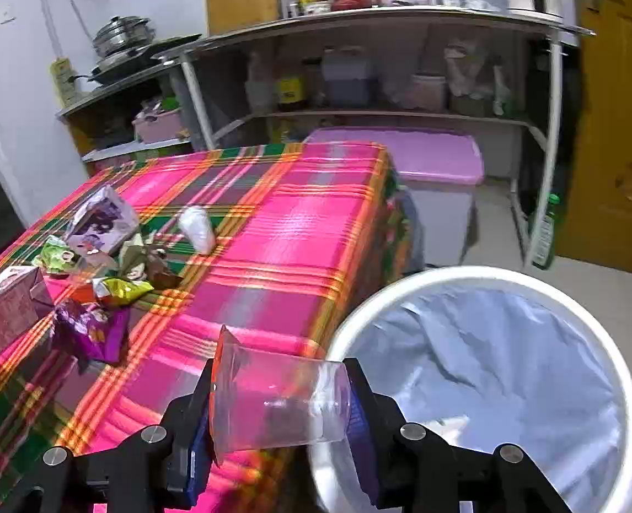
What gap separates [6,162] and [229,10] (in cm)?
108.6

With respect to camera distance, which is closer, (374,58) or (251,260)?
(251,260)

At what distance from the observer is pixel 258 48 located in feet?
3.408

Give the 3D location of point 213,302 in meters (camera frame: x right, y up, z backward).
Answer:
(-0.076, -0.034, -0.240)

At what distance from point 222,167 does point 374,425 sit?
0.447 metres

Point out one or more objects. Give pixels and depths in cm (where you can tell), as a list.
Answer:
- clear plastic cup (282, 395)
- white trash bin (612, 356)
- counter (299, 222): 31.1 cm
- yellow wrapper (123, 289): 24.4 cm
- purple wrapper (90, 328): 19.2 cm
- white crumpled bag (196, 225): 29.1 cm

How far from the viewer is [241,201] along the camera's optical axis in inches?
14.41

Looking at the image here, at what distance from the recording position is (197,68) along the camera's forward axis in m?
0.904

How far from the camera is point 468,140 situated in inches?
36.45

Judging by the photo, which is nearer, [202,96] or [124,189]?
[124,189]

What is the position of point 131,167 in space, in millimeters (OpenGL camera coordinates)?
(-353, 181, -577)

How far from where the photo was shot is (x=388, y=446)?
7.1 centimetres

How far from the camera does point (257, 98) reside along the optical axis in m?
1.150

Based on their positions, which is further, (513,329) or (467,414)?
(467,414)

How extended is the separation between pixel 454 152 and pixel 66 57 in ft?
5.205

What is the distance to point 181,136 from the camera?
3.305 ft

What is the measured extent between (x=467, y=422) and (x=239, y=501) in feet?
0.815

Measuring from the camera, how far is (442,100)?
0.969 metres
